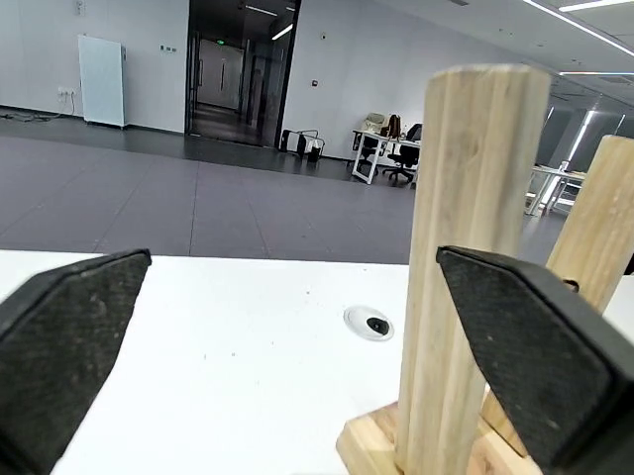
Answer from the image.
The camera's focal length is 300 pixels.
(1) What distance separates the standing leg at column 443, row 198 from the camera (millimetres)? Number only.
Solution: 123
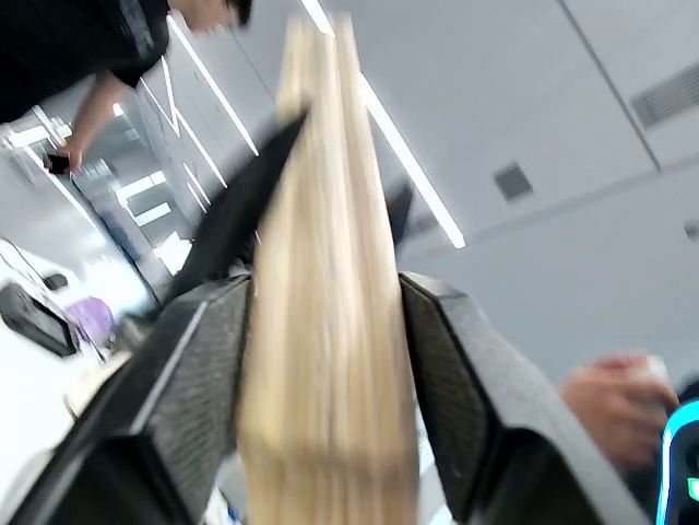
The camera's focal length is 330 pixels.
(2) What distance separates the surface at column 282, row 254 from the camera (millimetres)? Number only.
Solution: 93
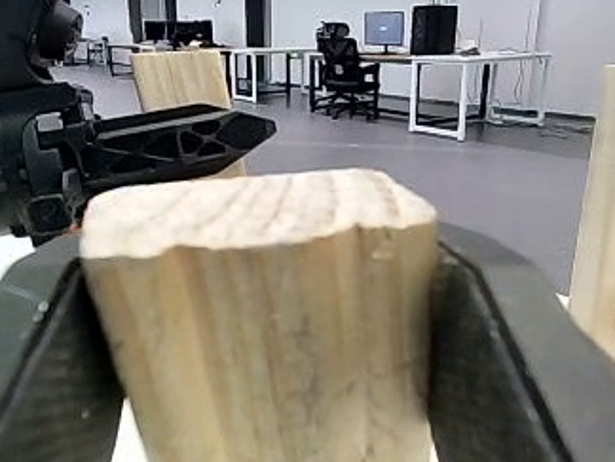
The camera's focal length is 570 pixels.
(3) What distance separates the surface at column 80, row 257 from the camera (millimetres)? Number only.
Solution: 73
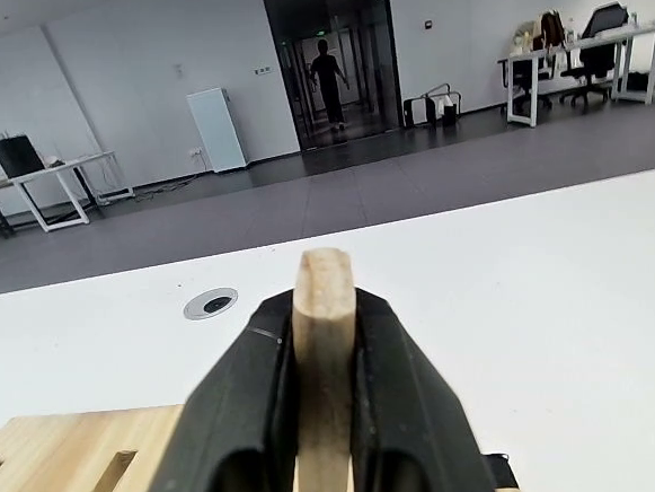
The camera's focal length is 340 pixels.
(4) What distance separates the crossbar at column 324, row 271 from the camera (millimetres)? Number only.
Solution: 78
